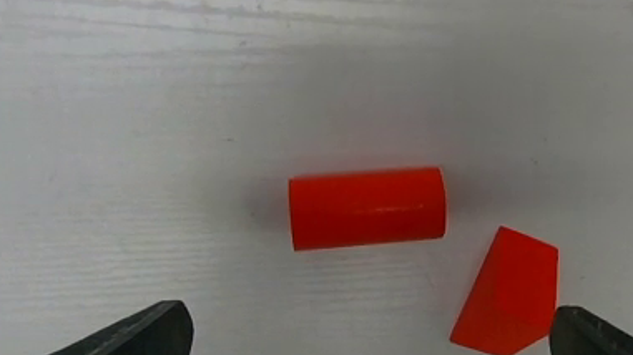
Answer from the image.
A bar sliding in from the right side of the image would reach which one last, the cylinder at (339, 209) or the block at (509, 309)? The cylinder.
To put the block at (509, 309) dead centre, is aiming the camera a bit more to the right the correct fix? Yes.
